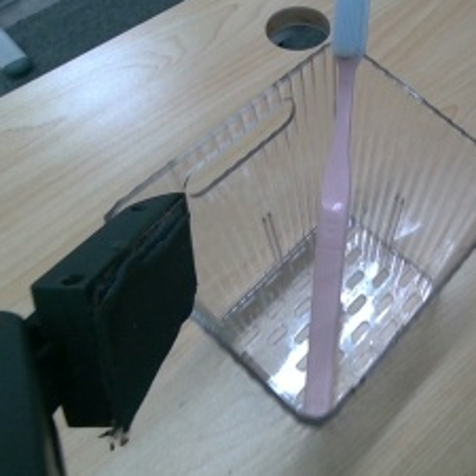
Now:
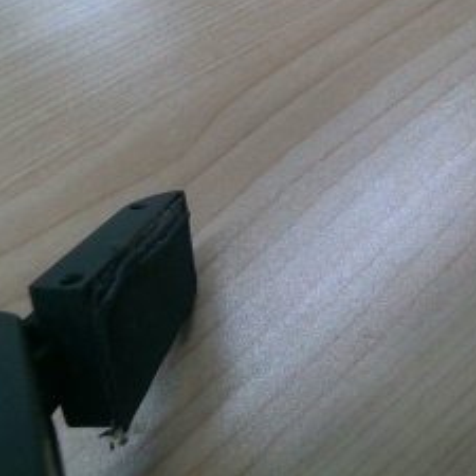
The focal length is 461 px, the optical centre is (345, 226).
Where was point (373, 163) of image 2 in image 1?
out of view
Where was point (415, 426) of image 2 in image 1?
out of view
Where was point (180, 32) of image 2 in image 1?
out of view
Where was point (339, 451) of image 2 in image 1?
out of view
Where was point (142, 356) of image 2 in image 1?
on the gripper
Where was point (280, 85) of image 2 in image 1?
out of view
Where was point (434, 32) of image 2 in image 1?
out of view
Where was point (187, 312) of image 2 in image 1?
on the gripper
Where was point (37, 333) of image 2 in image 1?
on the gripper
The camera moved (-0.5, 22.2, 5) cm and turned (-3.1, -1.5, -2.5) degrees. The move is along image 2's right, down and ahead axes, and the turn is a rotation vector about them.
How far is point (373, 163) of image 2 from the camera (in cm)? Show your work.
Match in image 1: out of view, so can't triangulate
Depth by eye: about 11.9 cm
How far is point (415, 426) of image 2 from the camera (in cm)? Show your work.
Match in image 1: out of view, so can't triangulate
Depth by eye: about 9.3 cm
